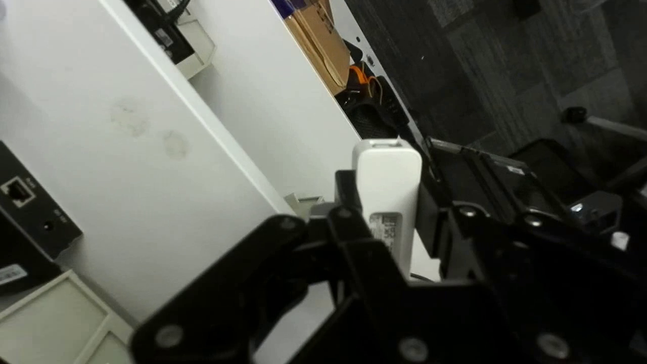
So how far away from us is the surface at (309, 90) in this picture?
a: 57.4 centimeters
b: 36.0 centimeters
a: 57.4 centimeters
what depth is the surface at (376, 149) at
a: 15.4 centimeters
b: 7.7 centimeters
a: 15.4 centimeters
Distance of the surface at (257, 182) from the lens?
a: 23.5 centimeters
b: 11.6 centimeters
a: 23.5 centimeters
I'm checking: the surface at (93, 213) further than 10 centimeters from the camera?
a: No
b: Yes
b: Yes
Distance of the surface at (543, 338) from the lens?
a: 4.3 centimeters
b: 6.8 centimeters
b: 6.8 centimeters
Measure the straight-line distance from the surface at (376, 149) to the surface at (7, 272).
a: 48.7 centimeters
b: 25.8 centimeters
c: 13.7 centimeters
b: 25.8 centimeters
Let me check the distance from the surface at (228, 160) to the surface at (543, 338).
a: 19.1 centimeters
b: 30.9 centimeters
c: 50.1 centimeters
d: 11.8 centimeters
a: 19.1 centimeters
